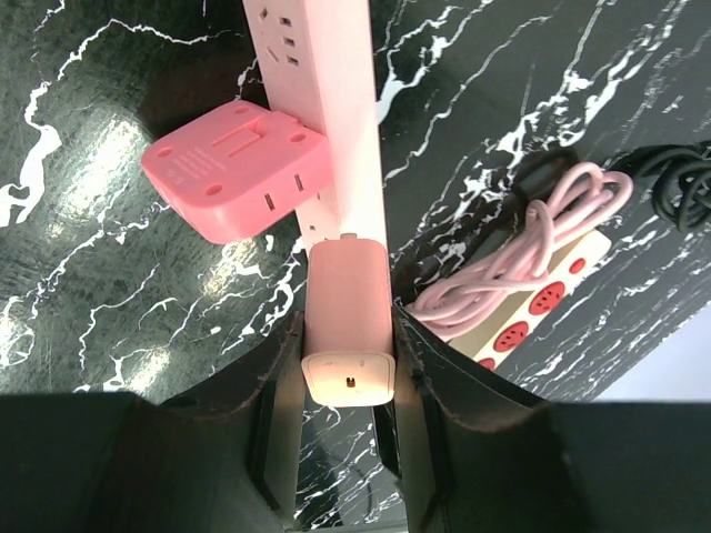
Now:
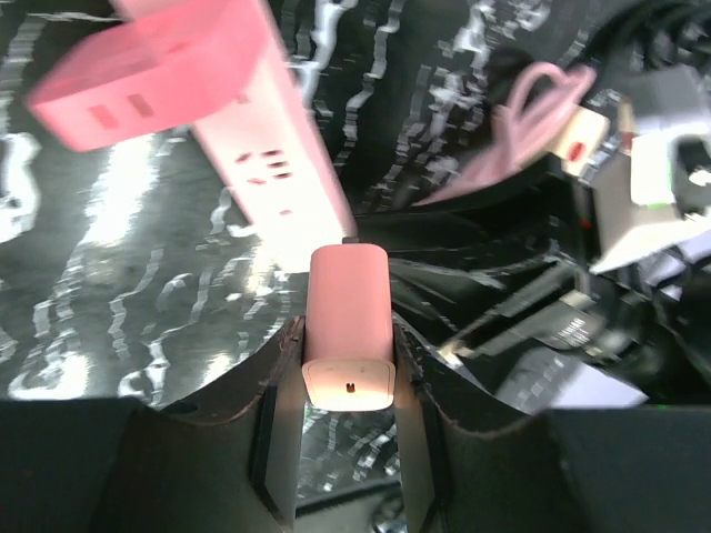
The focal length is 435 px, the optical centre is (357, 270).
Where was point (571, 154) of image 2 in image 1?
[572, 268]
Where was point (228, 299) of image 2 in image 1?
[209, 330]
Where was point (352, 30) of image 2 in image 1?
[411, 109]
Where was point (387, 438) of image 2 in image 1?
[322, 493]
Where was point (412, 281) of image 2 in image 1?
hidden
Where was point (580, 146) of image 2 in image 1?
[582, 261]
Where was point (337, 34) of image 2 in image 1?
[390, 107]
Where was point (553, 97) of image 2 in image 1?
[572, 214]
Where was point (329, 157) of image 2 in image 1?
hidden
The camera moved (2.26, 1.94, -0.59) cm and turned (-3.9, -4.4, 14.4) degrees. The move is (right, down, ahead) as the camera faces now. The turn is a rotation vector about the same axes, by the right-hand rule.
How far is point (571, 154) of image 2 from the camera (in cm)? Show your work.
Same point in image 1: (572, 268)
Lens distortion: small
With the camera's turn undone = (572, 268) rotated by (3.9, 4.4, -14.4) degrees = (605, 177)
Shift in x = 605 - 571 = 34 px
Pixels from centre = 605 - 357 = 248 px
Depth = (focal length · move right - pixels from centre · move ahead) / shift = (435 · 2.26 - 248 · (-0.59)) / 34 = (983.1 - (-146.32)) / 34 = 1129.42 / 34 = 33.2 cm
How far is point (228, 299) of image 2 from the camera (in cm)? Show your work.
Same point in image 1: (209, 330)
Lens distortion: small
With the camera's turn undone = (209, 330) rotated by (3.9, 4.4, -14.4) degrees = (261, 329)
Shift in x = 261 - 228 = 33 px
Pixels from centre = 261 - 357 = -96 px
Depth = (focal length · move right - pixels from centre · move ahead) / shift = (435 · 2.26 - (-96) · (-0.59)) / 33 = (983.1 - 56.64) / 33 = 926.46 / 33 = 28.1 cm
